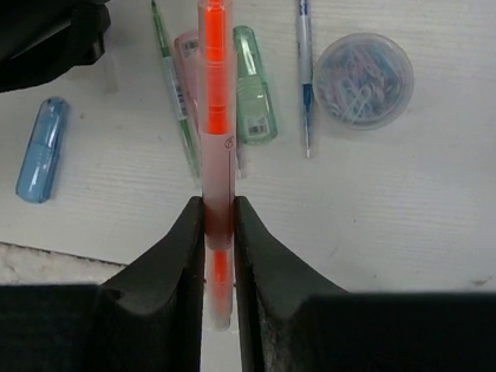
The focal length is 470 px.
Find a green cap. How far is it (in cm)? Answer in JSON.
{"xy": [253, 100], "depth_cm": 33.4}
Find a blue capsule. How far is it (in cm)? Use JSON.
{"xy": [40, 151], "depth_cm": 36.6}
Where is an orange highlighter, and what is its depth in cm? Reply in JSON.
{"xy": [213, 76], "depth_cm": 11.4}
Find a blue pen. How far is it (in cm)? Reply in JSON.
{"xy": [306, 51], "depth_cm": 33.1}
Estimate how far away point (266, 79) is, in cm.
33.7
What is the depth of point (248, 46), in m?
0.334
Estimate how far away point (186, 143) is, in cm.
35.7
